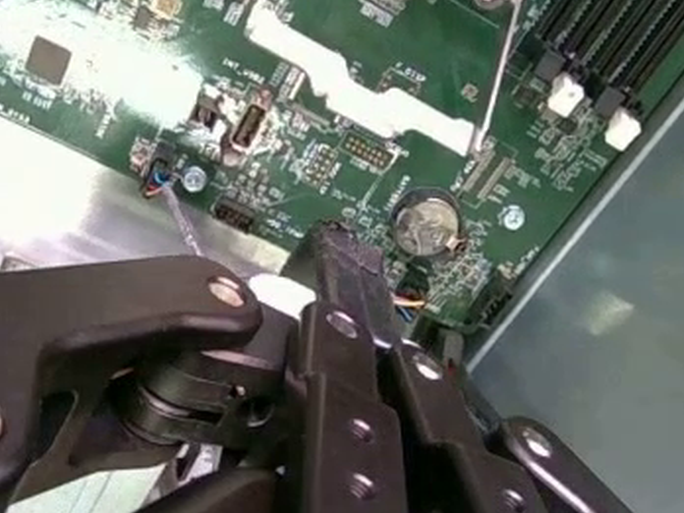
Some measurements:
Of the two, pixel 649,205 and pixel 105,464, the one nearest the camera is pixel 105,464.
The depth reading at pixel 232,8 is 21.7 centimeters.
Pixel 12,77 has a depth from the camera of 22.0 centimeters.
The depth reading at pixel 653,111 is 24.3 centimeters.
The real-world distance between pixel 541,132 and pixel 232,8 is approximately 9.8 centimeters.
